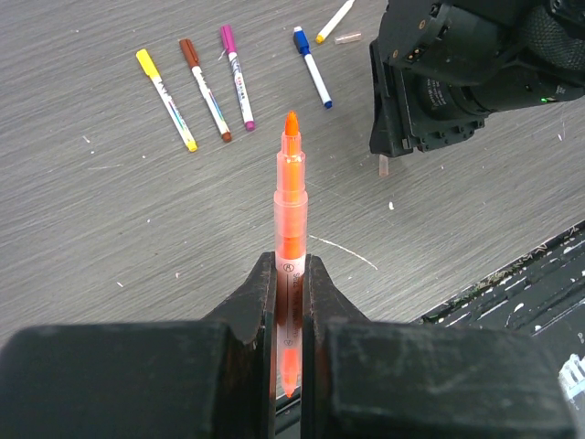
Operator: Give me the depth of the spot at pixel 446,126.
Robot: 30.0 centimeters
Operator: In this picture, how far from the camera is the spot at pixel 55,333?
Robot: 3.3 centimeters
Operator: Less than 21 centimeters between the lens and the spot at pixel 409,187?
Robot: nope
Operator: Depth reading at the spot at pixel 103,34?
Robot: 42.3 centimeters
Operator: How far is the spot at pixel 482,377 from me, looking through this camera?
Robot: 3.1 centimeters
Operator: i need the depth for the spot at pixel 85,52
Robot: 41.5 centimeters
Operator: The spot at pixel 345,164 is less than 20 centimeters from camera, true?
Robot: nope
